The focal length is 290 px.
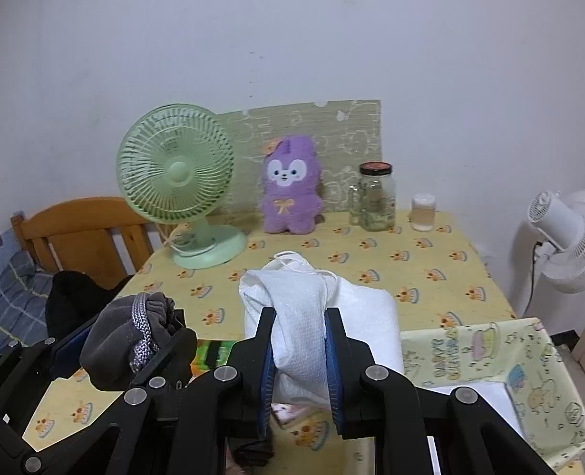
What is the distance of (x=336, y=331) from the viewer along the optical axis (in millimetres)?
98

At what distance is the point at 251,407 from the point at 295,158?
0.62m

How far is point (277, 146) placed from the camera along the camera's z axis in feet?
2.17

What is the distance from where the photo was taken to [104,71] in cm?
62.9

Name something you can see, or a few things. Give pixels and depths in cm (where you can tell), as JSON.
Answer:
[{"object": "yellow patterned fabric bin", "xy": [511, 372], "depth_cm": 22.9}, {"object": "folded white cloth", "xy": [317, 320], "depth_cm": 11.3}, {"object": "white floor fan", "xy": [573, 238]}]

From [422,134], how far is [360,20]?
31.5 centimetres

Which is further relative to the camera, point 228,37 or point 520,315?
point 520,315

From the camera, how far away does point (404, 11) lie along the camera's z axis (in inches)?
19.63

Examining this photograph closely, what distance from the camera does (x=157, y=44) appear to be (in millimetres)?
592

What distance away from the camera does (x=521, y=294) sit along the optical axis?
65.2 cm

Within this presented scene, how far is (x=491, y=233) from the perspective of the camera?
0.72m

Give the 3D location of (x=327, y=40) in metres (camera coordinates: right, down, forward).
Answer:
(0.077, -0.455, 0.563)

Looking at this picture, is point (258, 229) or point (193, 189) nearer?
point (193, 189)

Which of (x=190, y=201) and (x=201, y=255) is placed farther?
(x=201, y=255)

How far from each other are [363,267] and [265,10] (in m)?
0.62

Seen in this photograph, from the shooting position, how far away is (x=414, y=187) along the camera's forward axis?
0.70m

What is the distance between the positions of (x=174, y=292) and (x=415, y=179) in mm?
613

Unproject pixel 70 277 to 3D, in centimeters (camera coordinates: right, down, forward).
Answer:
(-71.1, 12.4, 73.6)
